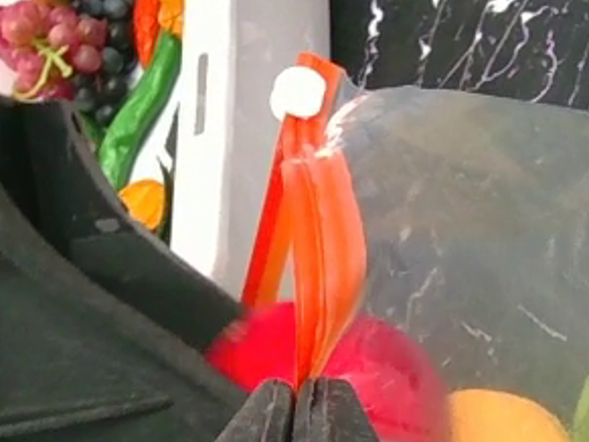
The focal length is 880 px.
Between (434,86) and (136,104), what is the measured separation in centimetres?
20.3

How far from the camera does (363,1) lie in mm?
523

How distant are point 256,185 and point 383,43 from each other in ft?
0.574

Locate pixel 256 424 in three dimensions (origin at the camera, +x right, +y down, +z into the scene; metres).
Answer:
(-0.005, 0.028, 0.120)

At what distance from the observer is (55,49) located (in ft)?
1.894

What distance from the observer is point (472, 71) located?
46.0 cm

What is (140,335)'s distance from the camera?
0.622 ft

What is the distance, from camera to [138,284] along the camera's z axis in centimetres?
26.1

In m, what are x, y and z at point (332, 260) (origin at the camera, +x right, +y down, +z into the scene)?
(0.008, 0.008, 0.171)

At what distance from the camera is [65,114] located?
282mm

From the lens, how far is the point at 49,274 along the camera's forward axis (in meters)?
0.186

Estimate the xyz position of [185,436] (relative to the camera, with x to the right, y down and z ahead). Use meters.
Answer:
(-0.024, 0.047, 0.191)

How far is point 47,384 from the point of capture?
19.0 cm

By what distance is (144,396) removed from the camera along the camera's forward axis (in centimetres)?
19.1
